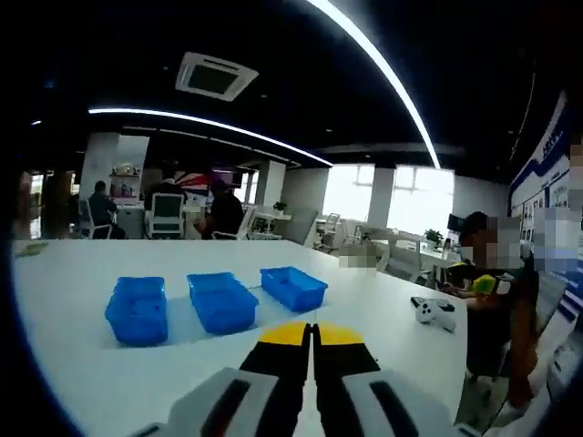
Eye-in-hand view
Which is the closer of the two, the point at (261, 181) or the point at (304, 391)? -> The point at (304, 391)
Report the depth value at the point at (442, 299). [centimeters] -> ~57 cm
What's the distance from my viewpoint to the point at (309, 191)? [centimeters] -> ~573 cm
